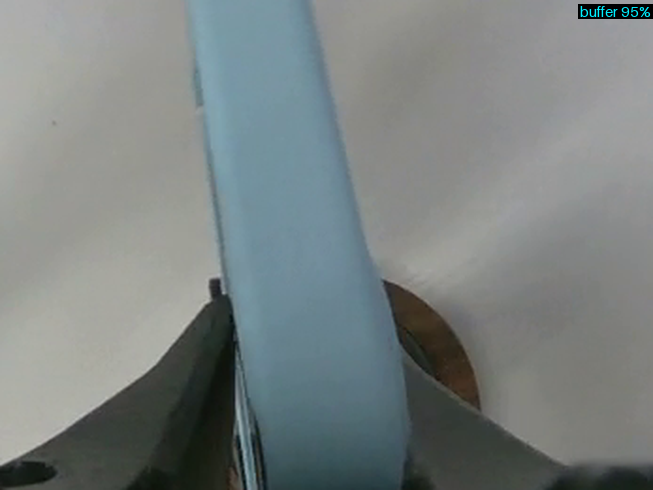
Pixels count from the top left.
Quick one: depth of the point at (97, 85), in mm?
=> 323
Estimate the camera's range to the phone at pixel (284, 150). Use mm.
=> 87
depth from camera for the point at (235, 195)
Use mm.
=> 84
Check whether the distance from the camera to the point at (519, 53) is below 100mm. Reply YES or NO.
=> NO
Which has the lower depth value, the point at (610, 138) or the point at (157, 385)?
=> point at (157, 385)
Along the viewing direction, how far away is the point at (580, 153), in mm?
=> 270
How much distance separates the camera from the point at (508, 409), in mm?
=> 261
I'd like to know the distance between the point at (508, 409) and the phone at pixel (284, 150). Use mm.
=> 195
